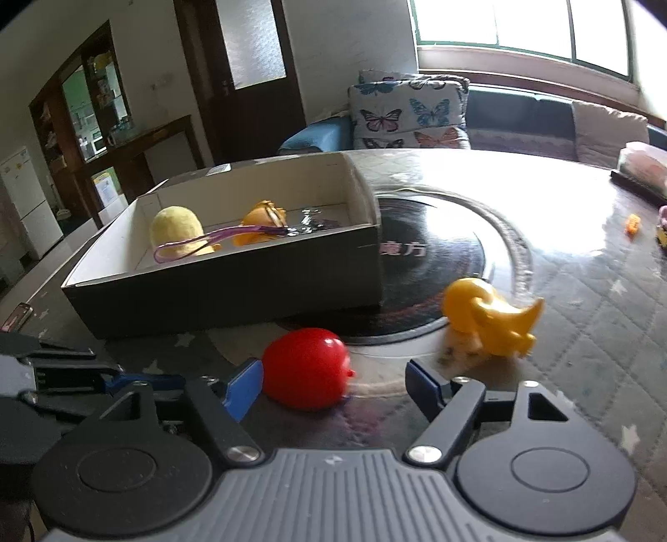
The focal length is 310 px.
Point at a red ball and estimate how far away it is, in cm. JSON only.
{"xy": [307, 369], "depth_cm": 17.1}
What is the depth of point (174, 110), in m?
2.01
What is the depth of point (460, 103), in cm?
130.2
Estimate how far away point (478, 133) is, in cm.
149.4
